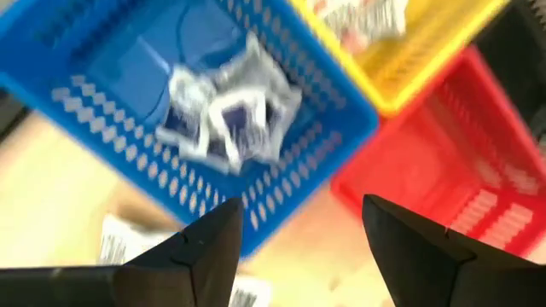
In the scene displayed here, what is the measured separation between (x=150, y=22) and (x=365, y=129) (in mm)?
138

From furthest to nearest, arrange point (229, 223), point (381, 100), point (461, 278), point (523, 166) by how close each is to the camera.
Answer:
point (523, 166) > point (381, 100) > point (229, 223) > point (461, 278)

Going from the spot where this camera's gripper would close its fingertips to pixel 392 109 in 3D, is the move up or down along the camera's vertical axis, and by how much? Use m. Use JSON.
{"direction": "up", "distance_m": 0.044}

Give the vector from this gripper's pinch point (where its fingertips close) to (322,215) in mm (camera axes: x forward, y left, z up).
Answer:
(107, -27, -27)

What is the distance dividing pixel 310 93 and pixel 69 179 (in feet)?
0.53

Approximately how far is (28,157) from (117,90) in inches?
2.66

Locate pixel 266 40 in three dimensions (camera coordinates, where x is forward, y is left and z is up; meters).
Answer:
(0.162, 0.005, 0.068)

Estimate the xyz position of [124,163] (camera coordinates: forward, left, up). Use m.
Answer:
(0.131, 0.072, -0.003)

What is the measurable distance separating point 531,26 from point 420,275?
0.25 metres

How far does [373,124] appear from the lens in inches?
5.74

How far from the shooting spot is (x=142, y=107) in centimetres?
17.1

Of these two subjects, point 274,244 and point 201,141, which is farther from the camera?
point 274,244

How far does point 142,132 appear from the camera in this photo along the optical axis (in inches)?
6.45

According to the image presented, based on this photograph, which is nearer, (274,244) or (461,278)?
(461,278)

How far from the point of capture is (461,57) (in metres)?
0.15

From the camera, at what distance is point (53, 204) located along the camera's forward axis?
175mm

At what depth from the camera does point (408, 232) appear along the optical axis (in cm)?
7.5

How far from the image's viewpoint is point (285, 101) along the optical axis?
0.571ft

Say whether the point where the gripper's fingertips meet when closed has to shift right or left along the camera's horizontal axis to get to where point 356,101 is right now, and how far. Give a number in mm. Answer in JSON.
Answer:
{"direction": "right", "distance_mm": 32}

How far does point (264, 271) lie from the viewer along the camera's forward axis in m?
0.22

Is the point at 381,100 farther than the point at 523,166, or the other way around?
the point at 523,166

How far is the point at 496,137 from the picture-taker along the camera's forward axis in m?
0.19

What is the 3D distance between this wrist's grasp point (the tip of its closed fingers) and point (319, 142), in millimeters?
69

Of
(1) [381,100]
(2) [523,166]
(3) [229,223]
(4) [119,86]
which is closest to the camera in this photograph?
(3) [229,223]

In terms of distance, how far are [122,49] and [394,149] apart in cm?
19.9

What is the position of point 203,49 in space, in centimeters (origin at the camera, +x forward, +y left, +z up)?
(17.0, 4.4, 6.6)

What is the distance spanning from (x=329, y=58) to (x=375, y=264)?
0.607ft
